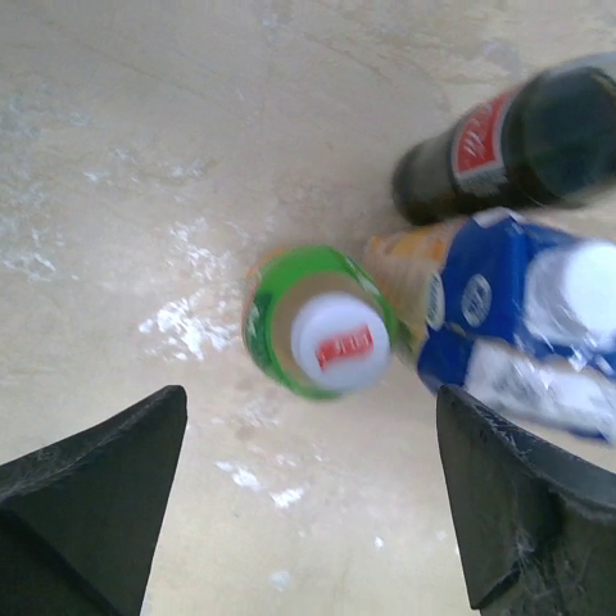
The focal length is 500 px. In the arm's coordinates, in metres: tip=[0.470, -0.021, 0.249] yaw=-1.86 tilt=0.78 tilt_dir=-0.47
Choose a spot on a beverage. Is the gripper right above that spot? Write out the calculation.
Beverage: pixel (593, 122)
Going straight down, the gripper lands at: (303, 383)
Gap right in the picture ≈ 0.100 m
Gap up in the picture ≈ 0.090 m
Picture right, in the arm's axes = (cos(yaw), sin(yaw)) = (cos(-1.86), sin(-1.86)) = (-0.285, -0.958)
Picture up, in the arm's axes = (-sin(yaw), cos(yaw)) = (0.958, -0.285)
Move = gap right × picture right + gap up × picture up = 0.100 × (-0.285, -0.958) + 0.090 × (0.958, -0.285) = (0.058, -0.121) m
Goal = tip + move = (0.470, -0.021) + (0.058, -0.121) = (0.528, -0.142) m
Length of the move = √(0.058² + (-0.121)²) = 0.134 m
Lined up (within 0.02 m)? 0.134 ≥ 0.02, so no
